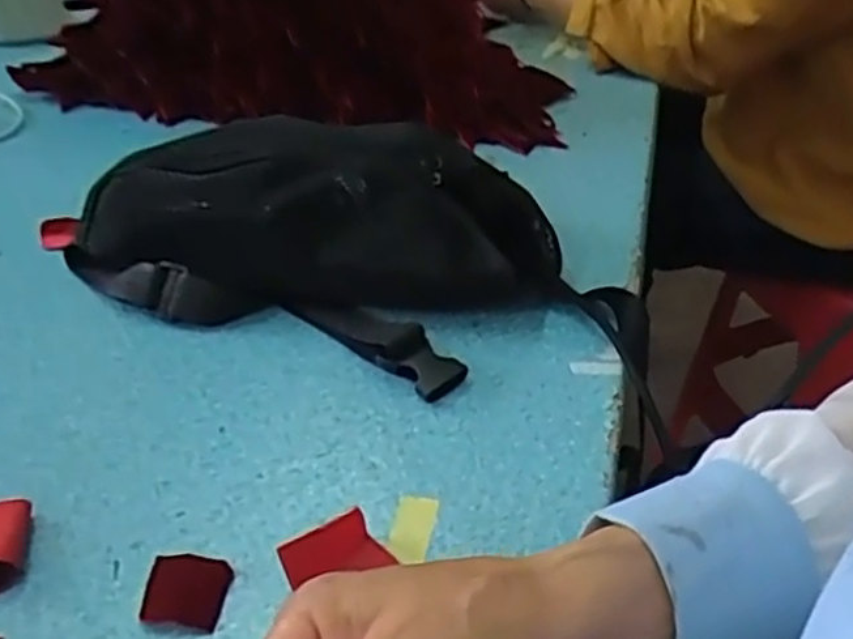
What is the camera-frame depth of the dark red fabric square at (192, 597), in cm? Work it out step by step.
Opposite edges: (146, 584), (224, 600)
Real size across the view ≈ 3.2 cm
Size in pixels = √((224 - 146)² + (600 - 584)²) = 80 px
Focal length ≈ 870 px
Distance from the camera = focal length × real size / size in pixels = 870 × 3.2 / 80 = 34.8 cm
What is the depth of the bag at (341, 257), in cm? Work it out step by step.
Opposite edges: (88, 191), (646, 360)
Real size across the view ≈ 34.4 cm
Size in pixels = √((646 - 88)² + (360 - 191)²) = 583 px
Distance from the camera = focal length × real size / size in pixels = 870 × 34.4 / 583 = 51.3 cm
